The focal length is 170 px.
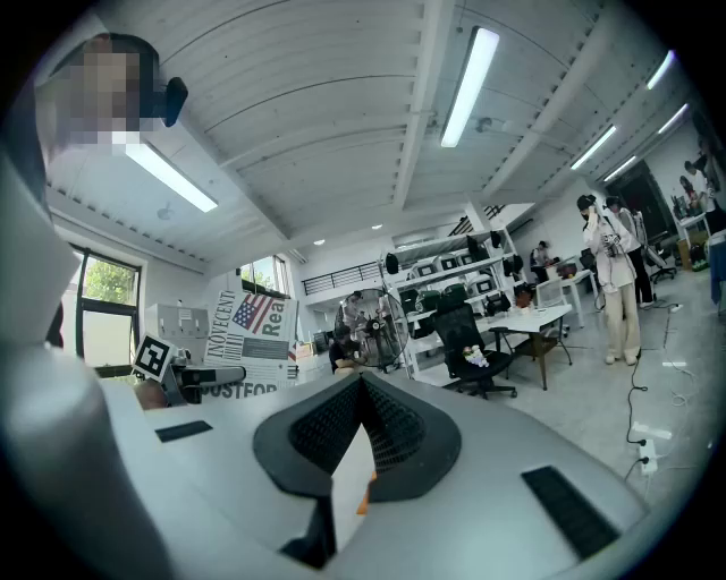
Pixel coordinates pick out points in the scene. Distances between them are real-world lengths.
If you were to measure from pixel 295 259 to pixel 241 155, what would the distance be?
6053mm

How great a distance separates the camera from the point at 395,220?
2.798 m

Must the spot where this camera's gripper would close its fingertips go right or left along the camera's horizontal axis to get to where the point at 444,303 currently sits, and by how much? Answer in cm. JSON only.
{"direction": "right", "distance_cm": 97.1}

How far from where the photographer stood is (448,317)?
1755mm

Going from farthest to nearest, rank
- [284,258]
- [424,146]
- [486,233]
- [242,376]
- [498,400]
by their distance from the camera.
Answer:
[284,258] > [486,233] > [424,146] > [498,400] > [242,376]

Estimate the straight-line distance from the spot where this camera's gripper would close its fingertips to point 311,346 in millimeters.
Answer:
6832

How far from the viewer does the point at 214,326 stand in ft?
0.836

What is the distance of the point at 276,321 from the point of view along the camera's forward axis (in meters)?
0.308

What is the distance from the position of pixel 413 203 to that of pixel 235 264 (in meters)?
3.474

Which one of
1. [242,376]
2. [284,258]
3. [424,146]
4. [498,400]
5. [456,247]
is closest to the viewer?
[242,376]

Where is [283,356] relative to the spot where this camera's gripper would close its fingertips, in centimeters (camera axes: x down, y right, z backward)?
(7.0, -13.1, -17.7)

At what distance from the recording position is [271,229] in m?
2.251

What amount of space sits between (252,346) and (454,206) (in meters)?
3.566

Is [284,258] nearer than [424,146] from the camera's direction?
No

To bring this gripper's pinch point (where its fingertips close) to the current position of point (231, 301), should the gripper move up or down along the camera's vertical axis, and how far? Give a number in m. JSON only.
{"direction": "up", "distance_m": 0.028}

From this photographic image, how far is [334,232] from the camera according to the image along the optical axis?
2.782m

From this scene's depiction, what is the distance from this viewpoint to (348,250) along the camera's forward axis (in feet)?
23.284

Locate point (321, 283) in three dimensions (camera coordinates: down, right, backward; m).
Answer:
(-0.218, -1.524, -6.883)

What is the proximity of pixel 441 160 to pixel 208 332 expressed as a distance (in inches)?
171.93

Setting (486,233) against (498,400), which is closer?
(498,400)

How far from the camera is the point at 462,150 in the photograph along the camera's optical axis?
5.626 feet

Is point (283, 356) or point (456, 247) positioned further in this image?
point (456, 247)

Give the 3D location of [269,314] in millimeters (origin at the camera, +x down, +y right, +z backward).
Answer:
(49, -174, -308)

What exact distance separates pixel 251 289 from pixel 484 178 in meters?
6.347

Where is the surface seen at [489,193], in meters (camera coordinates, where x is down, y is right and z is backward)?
(-1.839, 2.499, -2.526)

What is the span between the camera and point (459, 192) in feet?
8.864

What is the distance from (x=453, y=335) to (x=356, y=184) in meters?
2.264
